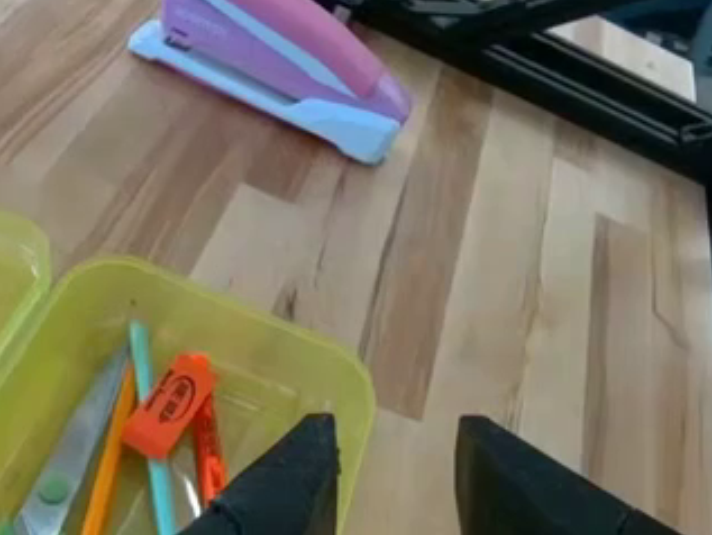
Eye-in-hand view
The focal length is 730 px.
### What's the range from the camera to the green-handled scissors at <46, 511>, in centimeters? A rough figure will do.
approx. 26 cm

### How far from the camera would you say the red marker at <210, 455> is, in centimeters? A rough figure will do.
approx. 30 cm

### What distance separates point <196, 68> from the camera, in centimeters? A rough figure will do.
approx. 44 cm

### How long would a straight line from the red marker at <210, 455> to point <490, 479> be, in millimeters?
approx. 230 mm

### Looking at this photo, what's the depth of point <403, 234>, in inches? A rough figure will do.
approx. 17 in

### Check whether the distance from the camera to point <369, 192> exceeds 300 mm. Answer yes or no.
yes

